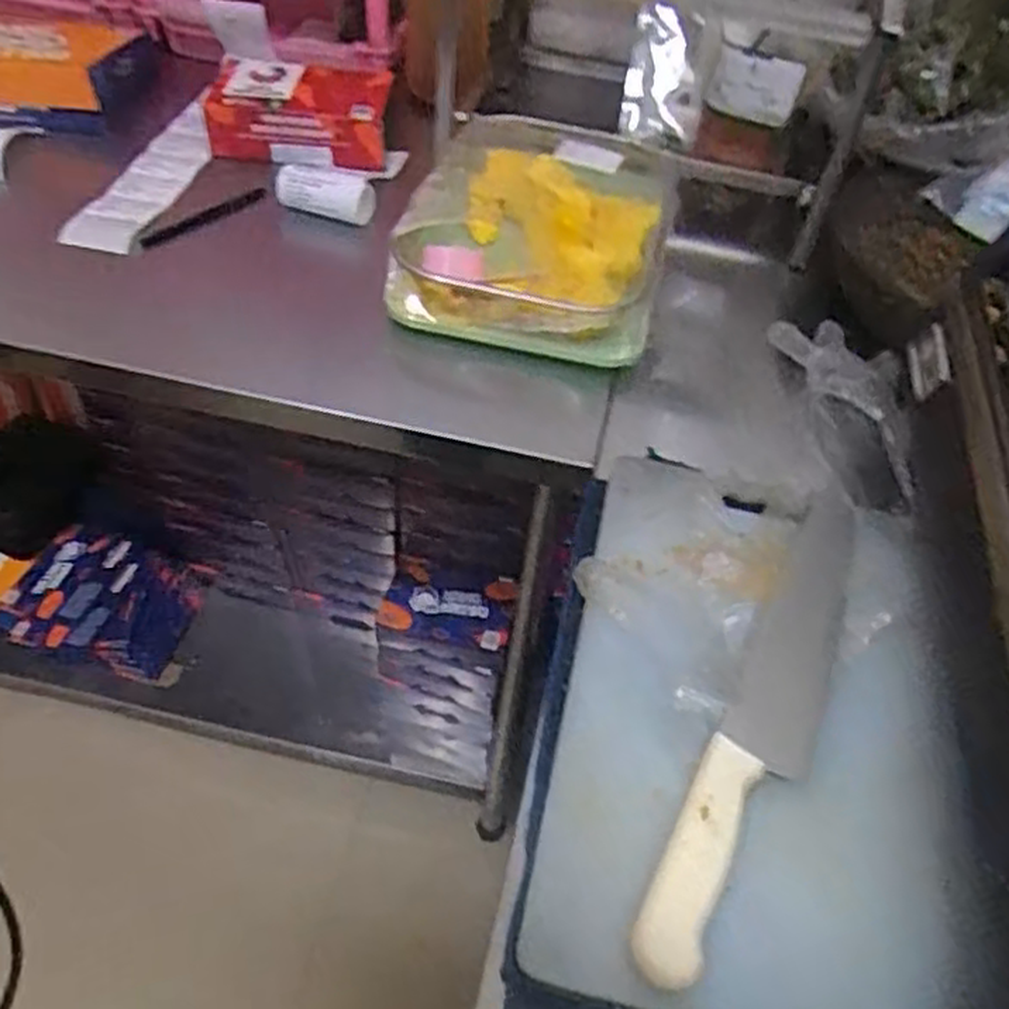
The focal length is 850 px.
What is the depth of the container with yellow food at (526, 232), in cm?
75.1
